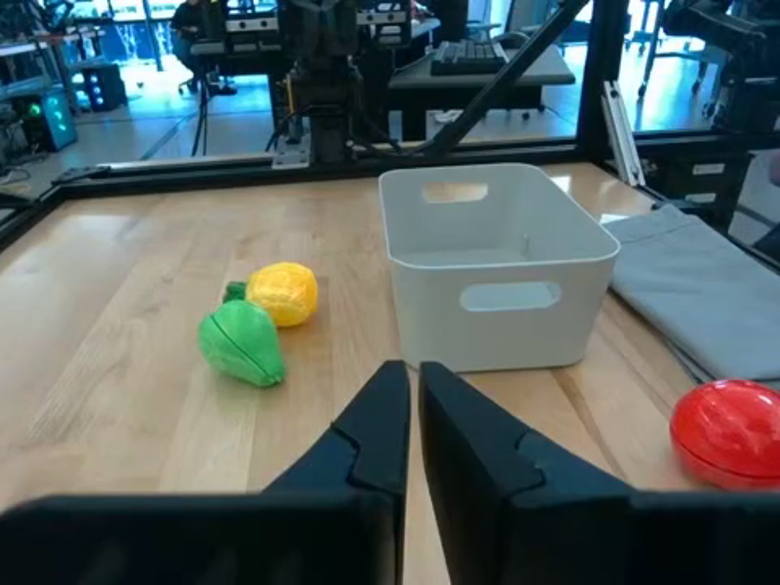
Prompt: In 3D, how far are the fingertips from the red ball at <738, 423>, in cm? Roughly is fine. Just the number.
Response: 21

